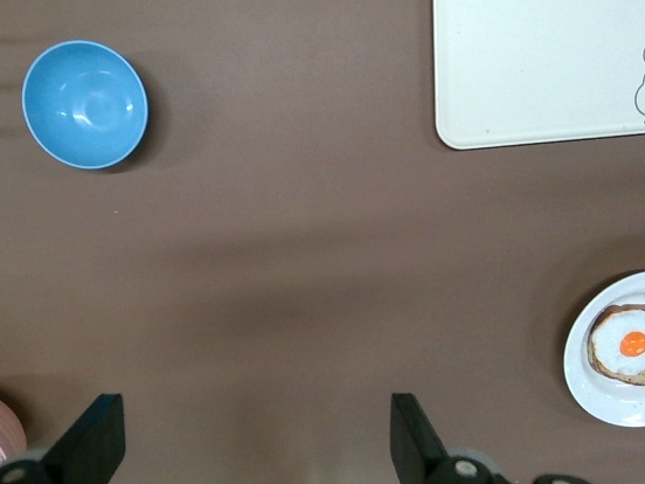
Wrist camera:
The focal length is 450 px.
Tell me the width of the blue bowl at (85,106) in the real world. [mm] About 129 mm across.
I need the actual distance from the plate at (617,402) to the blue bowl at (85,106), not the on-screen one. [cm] approx 78 cm
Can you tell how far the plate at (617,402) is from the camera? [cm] Its depth is about 61 cm.
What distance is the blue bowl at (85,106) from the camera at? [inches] 21 in.
